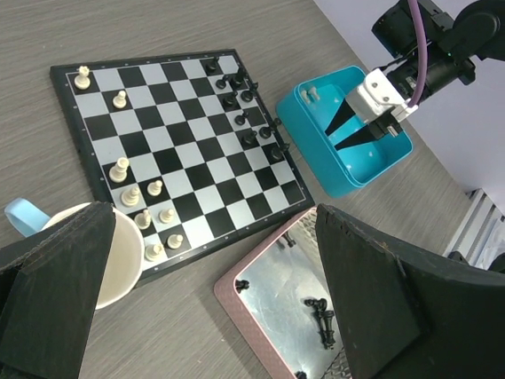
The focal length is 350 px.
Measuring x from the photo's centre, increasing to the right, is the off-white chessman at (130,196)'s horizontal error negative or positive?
negative
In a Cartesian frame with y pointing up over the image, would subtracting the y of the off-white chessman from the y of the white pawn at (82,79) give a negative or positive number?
positive
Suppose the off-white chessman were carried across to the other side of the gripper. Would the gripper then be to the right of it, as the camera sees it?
no
